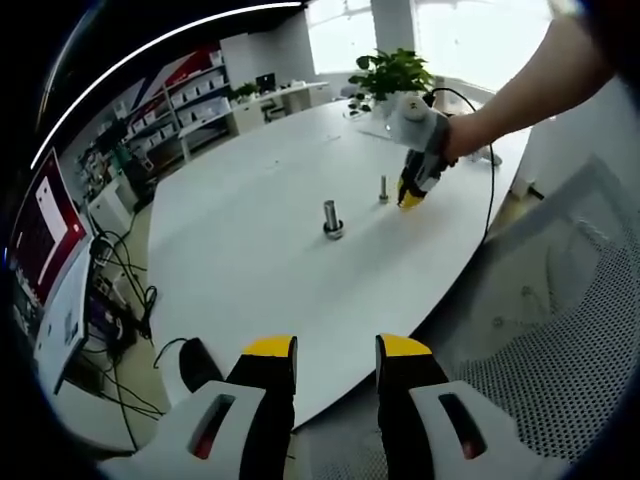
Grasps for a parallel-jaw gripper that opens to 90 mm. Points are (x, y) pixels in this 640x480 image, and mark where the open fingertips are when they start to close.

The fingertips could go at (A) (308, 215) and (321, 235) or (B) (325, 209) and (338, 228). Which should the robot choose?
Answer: B

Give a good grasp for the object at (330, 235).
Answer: [[317, 221], [345, 217]]

